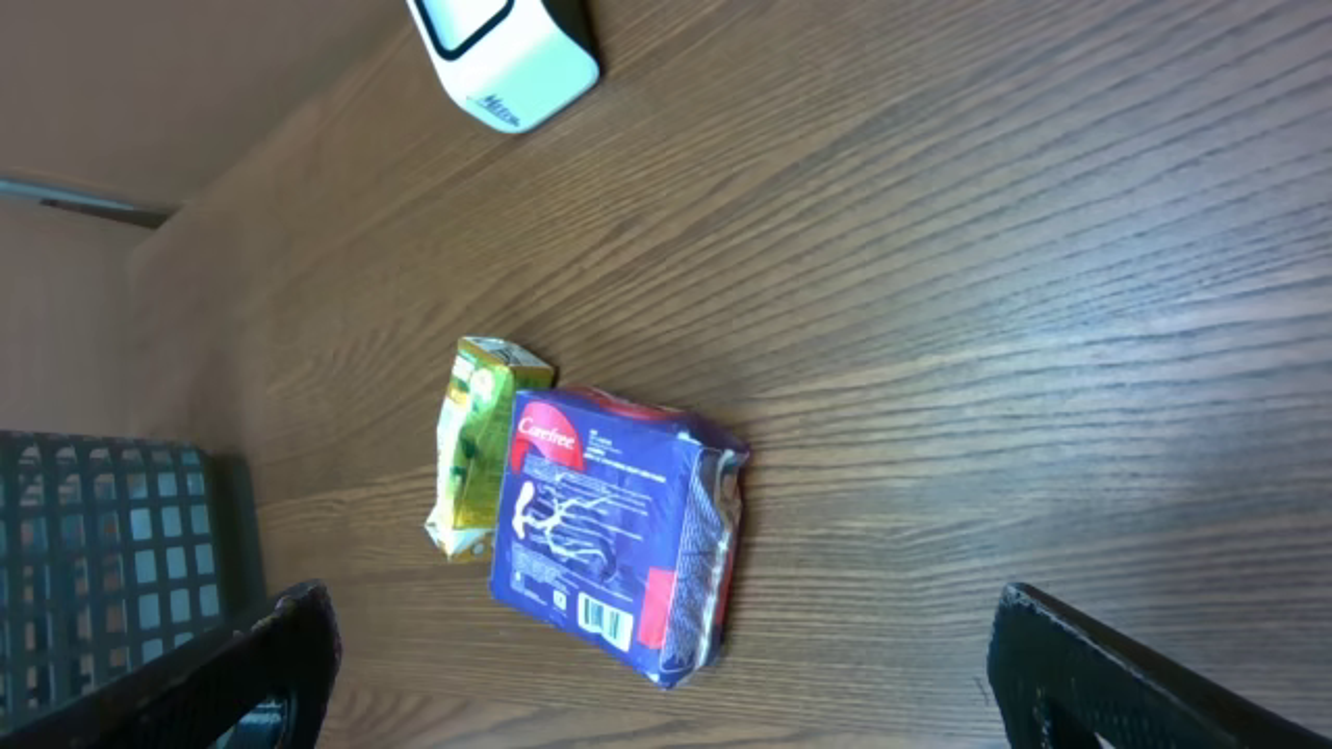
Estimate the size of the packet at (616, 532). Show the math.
True size ≈ 11.6 cm
Endpoints: (599, 645), (636, 407)
Apparent size = √((636 − 599)² + (645 − 407)²) = 241 px
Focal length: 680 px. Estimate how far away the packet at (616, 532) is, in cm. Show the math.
Distance = focal length × true size / apparent size = 680 × 11.6 / 241 = 32.7 cm
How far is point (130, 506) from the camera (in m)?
0.573
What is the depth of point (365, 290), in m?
0.566
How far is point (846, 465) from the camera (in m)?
0.318
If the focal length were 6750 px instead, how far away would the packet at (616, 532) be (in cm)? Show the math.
Distance = focal length × true size / apparent size = 6750 × 11.6 / 241 = 324.9 cm
